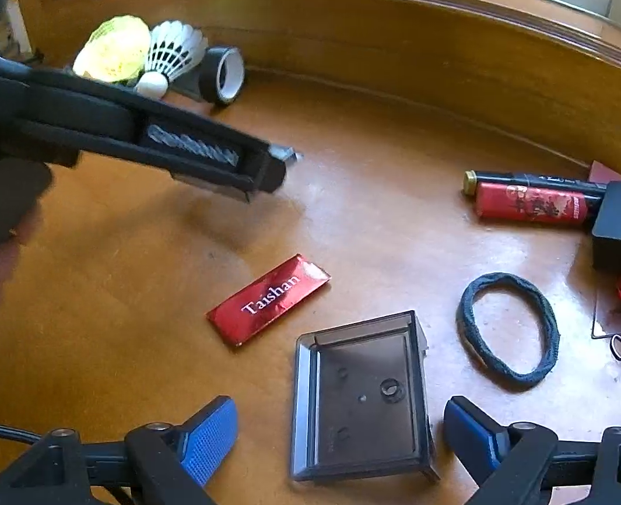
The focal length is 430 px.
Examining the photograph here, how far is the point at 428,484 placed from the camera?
13.8 centimetres

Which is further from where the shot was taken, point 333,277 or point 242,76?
point 242,76

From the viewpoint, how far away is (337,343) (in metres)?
0.17

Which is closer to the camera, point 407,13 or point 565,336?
point 565,336

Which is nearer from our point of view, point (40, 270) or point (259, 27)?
point (40, 270)

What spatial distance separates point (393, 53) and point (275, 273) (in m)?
0.20

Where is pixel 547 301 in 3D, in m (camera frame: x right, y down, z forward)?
(0.112, 0.021, 0.185)

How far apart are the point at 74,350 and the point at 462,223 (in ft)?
0.70

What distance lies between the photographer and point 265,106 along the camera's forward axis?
0.33 metres

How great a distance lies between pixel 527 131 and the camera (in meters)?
0.28

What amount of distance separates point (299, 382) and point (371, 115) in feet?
0.73

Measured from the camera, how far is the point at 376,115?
12.47 inches

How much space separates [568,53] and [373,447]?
0.26 m

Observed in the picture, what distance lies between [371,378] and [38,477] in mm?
111

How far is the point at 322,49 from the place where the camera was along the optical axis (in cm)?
33.5

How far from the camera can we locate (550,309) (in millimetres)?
181

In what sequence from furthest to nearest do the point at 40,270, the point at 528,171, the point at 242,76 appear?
the point at 242,76 → the point at 528,171 → the point at 40,270

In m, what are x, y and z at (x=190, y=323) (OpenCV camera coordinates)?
(-0.056, 0.032, 0.195)

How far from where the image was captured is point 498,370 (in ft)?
0.54

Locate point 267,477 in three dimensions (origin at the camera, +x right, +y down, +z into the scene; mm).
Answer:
(-17, 82, 145)

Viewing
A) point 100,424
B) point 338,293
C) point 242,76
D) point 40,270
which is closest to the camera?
point 100,424

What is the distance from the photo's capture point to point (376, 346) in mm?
158

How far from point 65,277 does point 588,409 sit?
275mm
